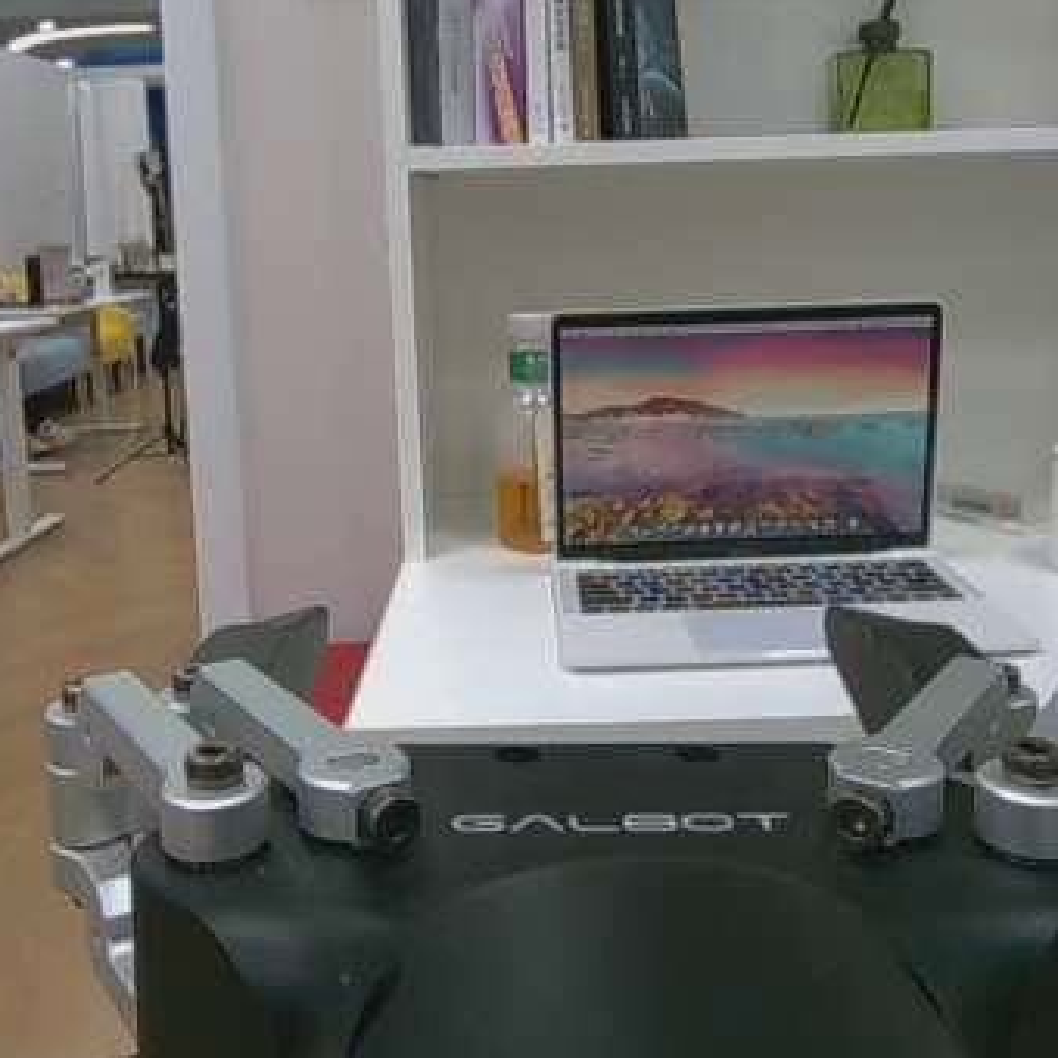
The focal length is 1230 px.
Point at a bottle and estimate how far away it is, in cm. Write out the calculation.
Location: (524, 462)
Edge pixels: (524, 315), (524, 549)
Span in pixels = 549 − 315 = 234 px
Real span ≈ 19.9 cm
Distance = focal length × real span ÷ span in pixels = 1230 × 19.9 ÷ 234 = 104.6 cm
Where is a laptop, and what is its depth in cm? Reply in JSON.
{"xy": [745, 455], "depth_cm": 94.8}
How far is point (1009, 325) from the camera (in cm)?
124.2
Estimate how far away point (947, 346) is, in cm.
124.4
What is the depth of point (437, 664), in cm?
80.0
